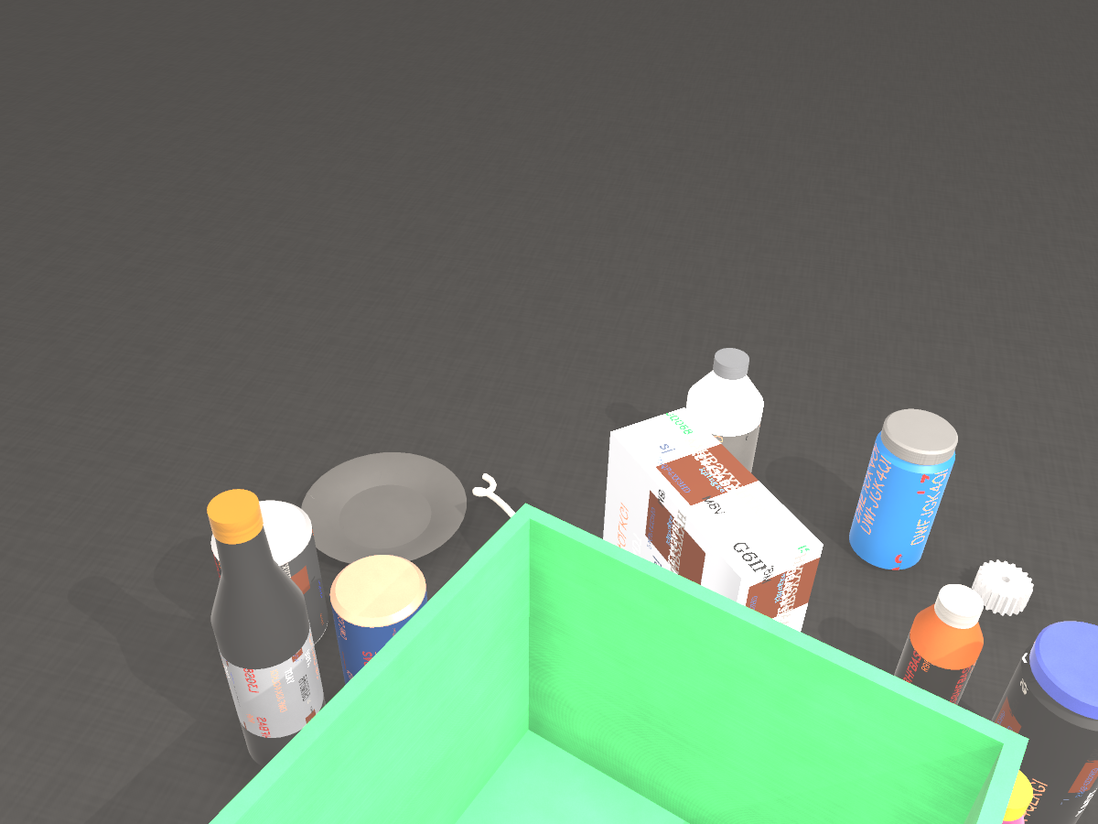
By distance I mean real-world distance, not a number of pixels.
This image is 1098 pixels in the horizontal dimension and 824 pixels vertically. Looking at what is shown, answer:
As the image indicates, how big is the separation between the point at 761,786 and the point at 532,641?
17.2 cm

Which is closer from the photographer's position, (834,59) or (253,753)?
(253,753)

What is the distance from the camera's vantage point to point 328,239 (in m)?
1.33

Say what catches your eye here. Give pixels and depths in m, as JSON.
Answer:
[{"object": "bottle", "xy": [944, 644], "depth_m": 0.708}]

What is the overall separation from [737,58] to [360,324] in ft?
3.62

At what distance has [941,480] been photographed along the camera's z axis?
816 mm

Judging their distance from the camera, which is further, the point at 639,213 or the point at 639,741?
the point at 639,213

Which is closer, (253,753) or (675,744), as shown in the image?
(675,744)

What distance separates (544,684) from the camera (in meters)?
0.70

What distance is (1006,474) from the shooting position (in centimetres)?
98.4

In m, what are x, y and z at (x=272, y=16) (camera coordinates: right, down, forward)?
(-0.572, -0.817, 2.078)

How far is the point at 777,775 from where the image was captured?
0.61 metres

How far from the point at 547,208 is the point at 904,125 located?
67.2cm

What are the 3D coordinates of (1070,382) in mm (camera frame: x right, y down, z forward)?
(573, -33, 1107)

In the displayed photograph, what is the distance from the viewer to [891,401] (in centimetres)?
107.5

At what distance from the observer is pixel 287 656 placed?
654 millimetres

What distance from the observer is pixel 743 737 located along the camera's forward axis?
1.989ft

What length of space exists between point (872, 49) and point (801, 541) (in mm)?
1636
